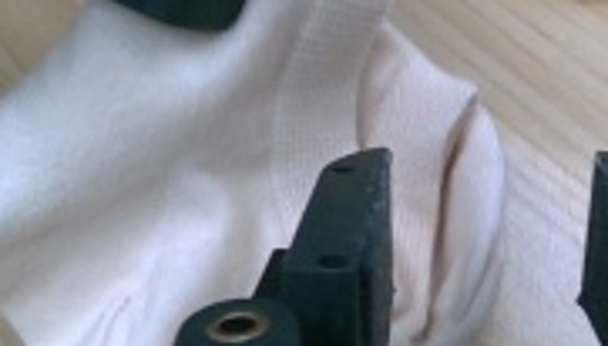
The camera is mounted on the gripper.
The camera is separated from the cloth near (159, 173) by 4 in.
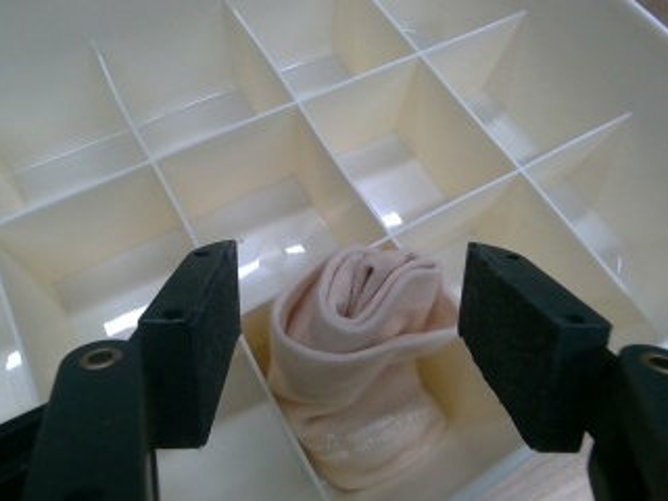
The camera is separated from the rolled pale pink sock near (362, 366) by 5 in.
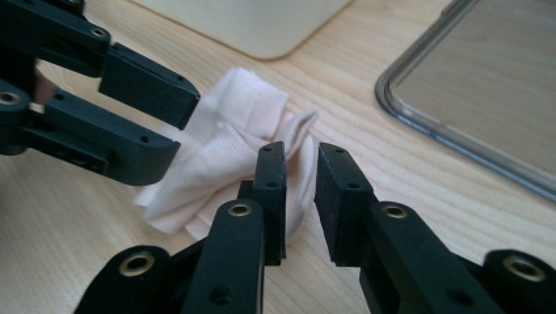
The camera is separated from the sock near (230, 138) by 4 in.
